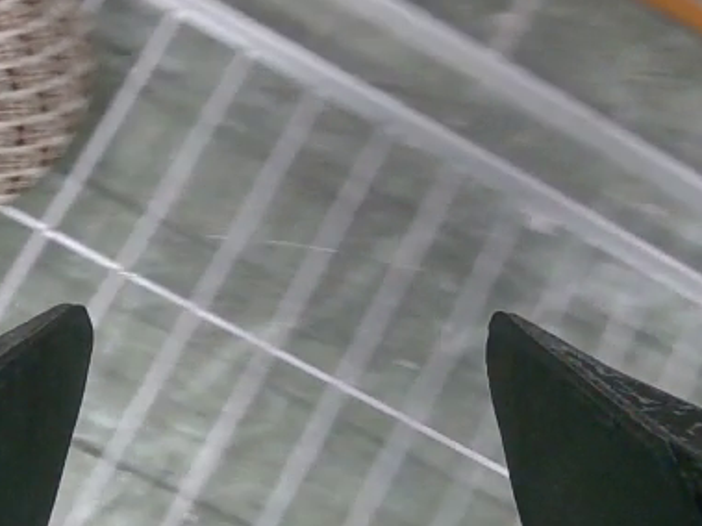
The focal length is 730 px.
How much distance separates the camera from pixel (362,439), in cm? 28.2
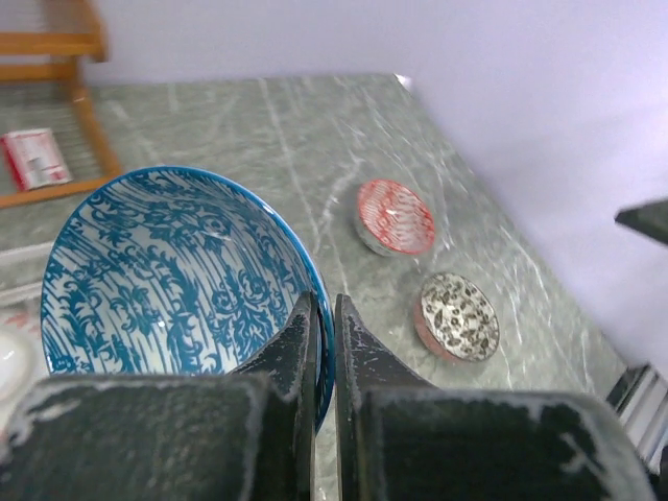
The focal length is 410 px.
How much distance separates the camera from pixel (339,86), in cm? 74.9
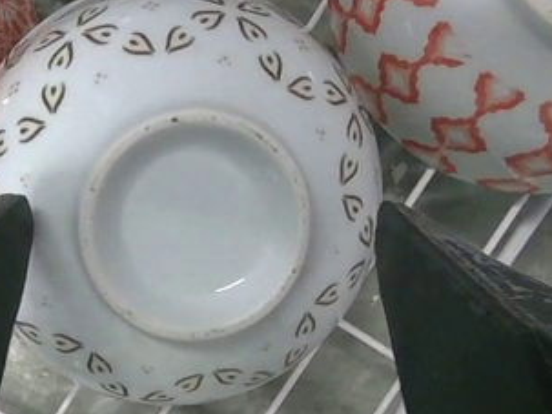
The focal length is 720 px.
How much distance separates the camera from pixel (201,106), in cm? 14.9
